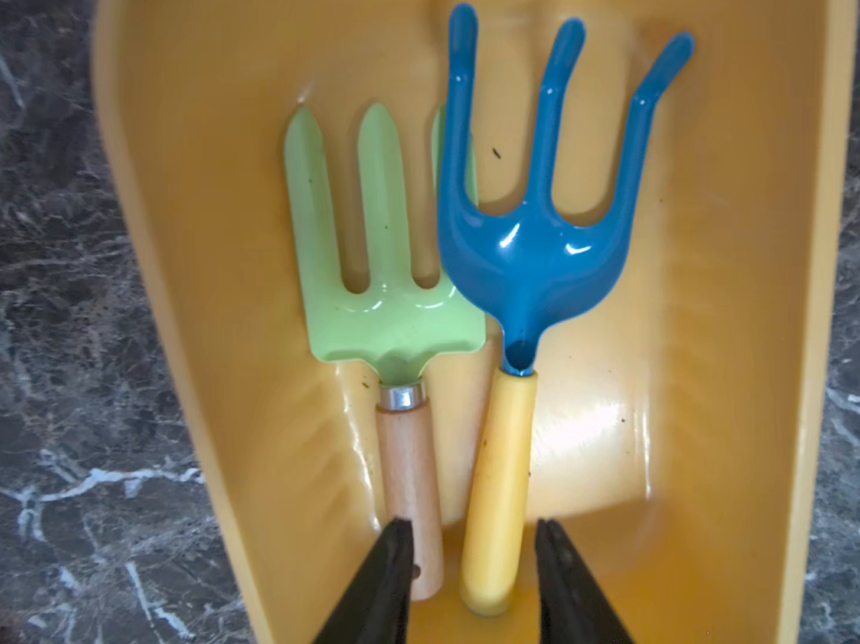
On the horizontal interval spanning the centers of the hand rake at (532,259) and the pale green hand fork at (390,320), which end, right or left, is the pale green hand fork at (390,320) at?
left
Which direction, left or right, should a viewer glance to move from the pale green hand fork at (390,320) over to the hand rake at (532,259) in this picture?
right
